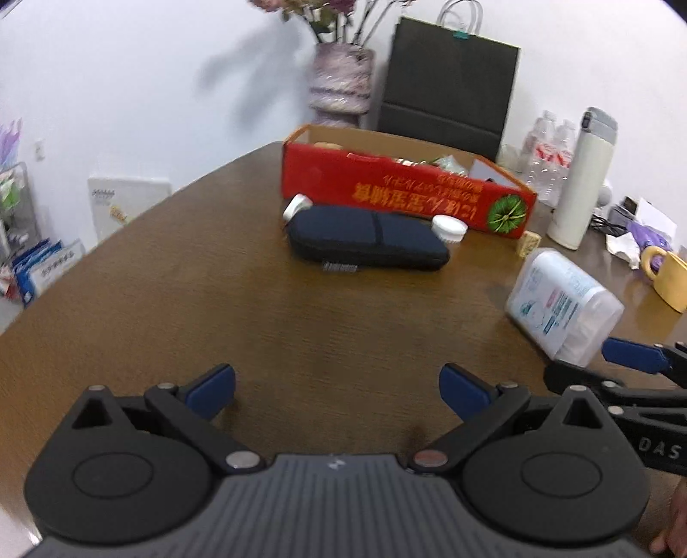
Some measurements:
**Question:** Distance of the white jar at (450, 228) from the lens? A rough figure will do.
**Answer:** 34 cm, roughly.

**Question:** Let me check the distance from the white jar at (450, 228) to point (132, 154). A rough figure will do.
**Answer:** That's roughly 97 cm.

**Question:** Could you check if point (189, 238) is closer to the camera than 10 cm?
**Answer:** Nope

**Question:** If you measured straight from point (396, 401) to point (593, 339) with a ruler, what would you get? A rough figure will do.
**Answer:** I get 14 cm.

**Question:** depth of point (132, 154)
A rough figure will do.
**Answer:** I'd estimate 80 cm.

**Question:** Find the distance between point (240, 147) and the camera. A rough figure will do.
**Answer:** About 76 cm from the camera.

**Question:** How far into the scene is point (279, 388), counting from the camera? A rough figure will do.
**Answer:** Depth: 16 cm.

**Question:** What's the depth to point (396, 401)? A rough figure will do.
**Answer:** I'd estimate 16 cm.

